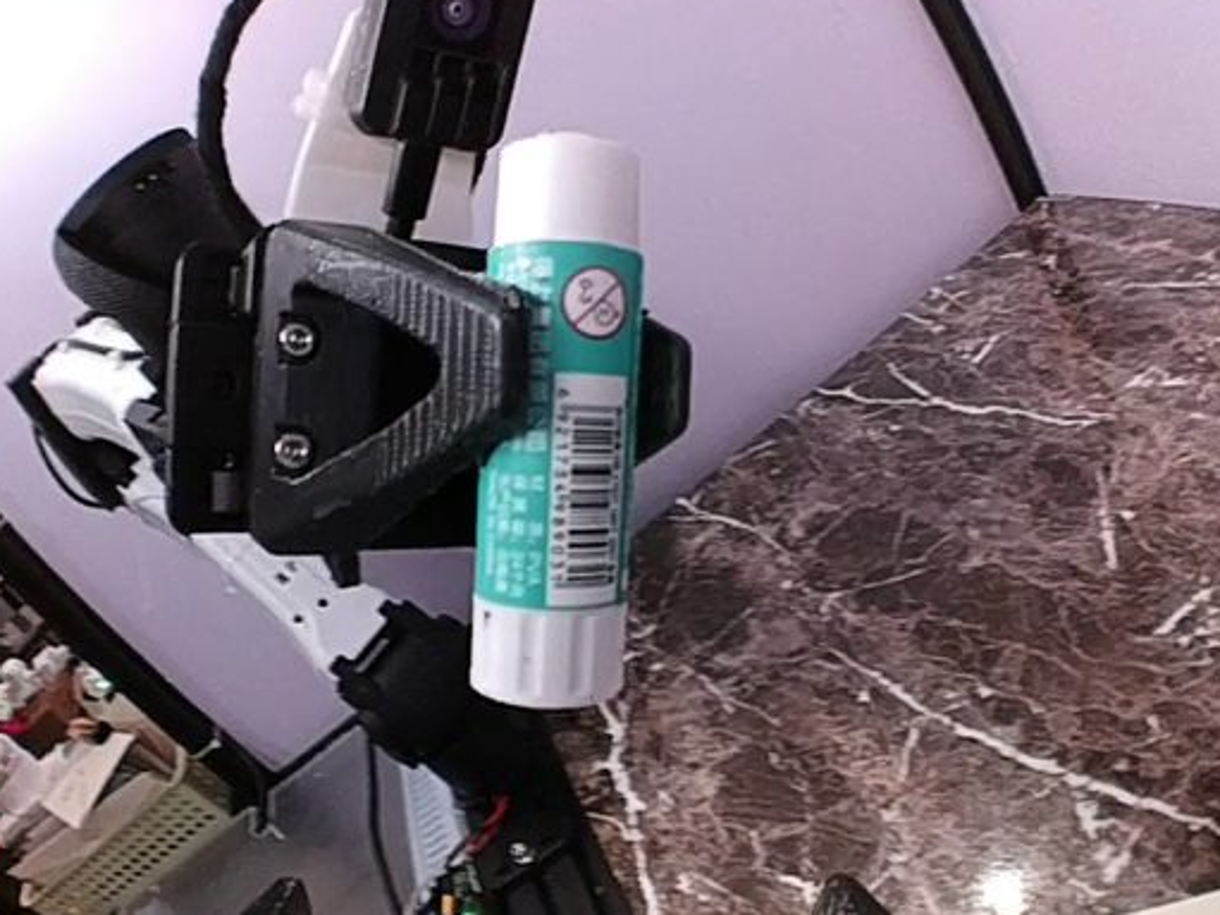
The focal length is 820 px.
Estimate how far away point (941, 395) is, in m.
0.584
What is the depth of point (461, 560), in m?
0.725
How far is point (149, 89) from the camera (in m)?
0.525
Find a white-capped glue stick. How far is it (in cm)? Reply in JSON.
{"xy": [557, 486], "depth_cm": 11.3}
